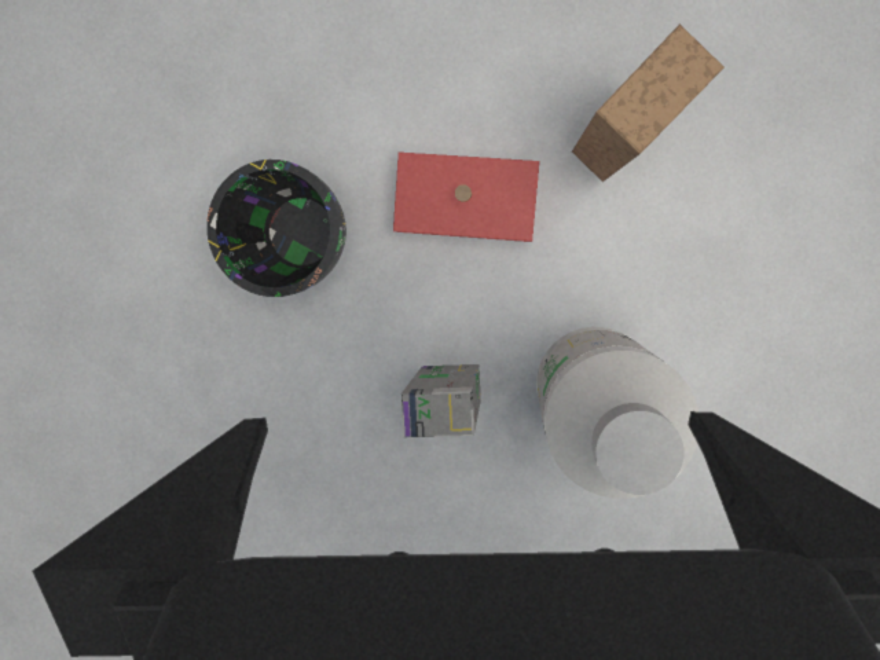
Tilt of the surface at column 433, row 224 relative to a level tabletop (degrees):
0
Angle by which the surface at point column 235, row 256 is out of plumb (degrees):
6
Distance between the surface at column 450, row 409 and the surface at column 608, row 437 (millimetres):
80
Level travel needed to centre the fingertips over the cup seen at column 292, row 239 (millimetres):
117
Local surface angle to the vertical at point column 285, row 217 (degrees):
90
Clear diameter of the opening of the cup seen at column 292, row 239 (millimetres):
55
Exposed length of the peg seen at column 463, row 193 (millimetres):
6
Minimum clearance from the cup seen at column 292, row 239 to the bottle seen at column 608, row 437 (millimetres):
113
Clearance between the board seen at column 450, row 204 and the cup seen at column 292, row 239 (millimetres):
24
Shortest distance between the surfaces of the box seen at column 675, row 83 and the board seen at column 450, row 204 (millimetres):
18
